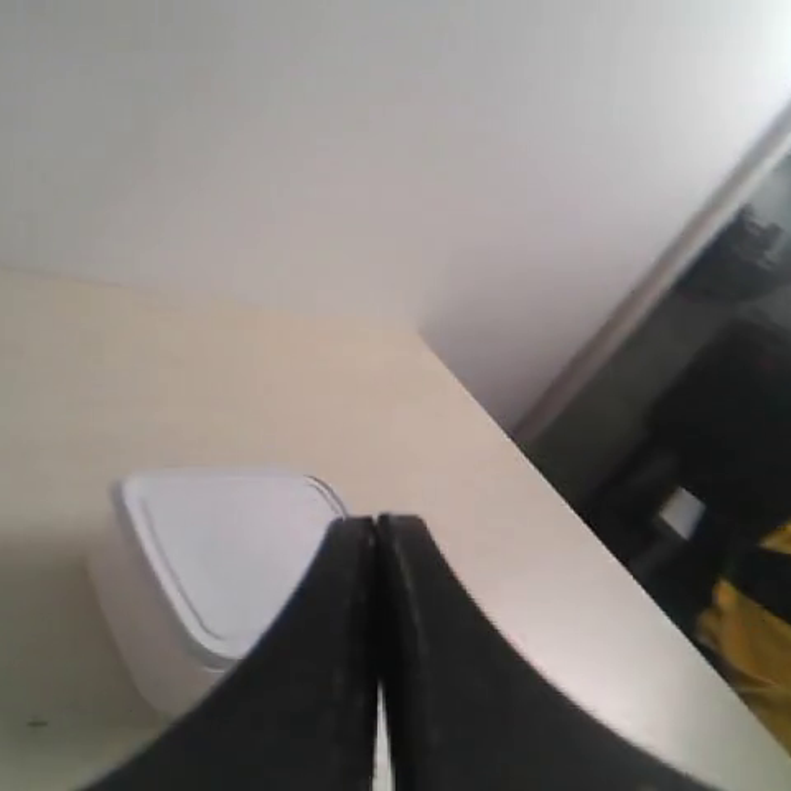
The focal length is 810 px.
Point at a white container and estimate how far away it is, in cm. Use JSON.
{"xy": [210, 551], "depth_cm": 47.9}
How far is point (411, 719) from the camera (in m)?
0.07
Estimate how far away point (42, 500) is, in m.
0.52
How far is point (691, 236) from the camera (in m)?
1.45
